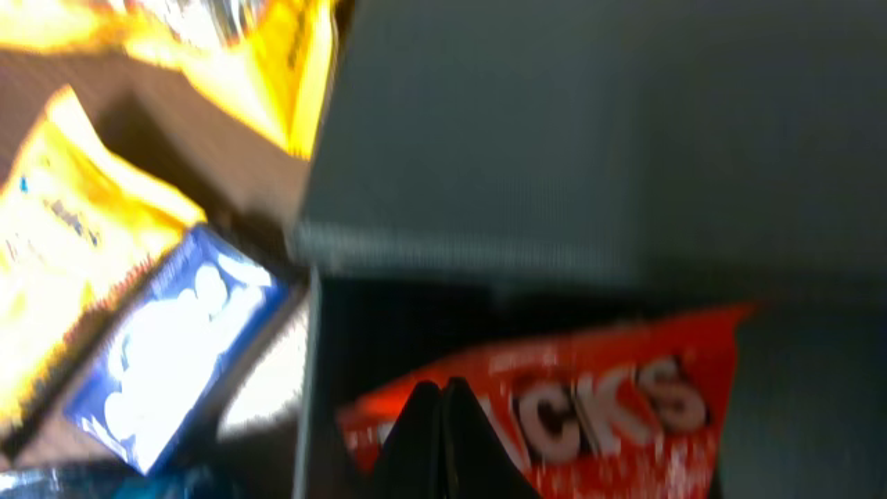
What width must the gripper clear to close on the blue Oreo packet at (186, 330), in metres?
Around 0.037 m.
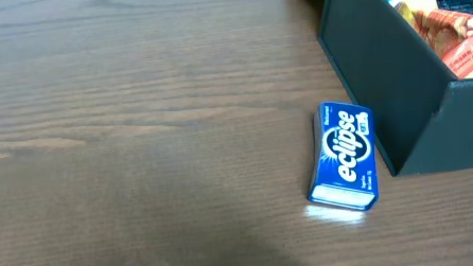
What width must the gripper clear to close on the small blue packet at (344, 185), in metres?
Around 0.037 m.
